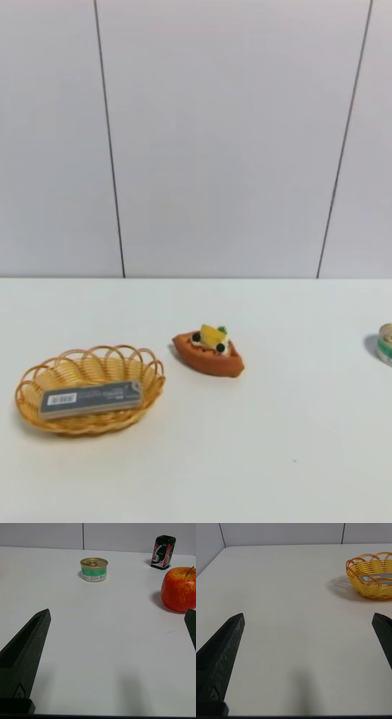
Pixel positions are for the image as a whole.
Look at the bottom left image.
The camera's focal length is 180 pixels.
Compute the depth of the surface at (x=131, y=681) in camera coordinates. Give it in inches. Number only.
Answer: 8.5
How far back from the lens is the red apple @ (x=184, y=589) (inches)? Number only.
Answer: 11.3
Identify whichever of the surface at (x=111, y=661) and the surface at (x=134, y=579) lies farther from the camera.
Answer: surface at (x=134, y=579)
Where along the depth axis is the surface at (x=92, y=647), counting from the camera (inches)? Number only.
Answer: 10.3
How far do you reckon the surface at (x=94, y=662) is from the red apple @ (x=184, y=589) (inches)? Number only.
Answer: 7.4
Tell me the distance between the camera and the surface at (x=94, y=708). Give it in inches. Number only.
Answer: 7.5
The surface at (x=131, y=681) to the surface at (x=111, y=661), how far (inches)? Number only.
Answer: 1.5
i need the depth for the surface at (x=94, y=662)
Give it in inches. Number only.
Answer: 9.4
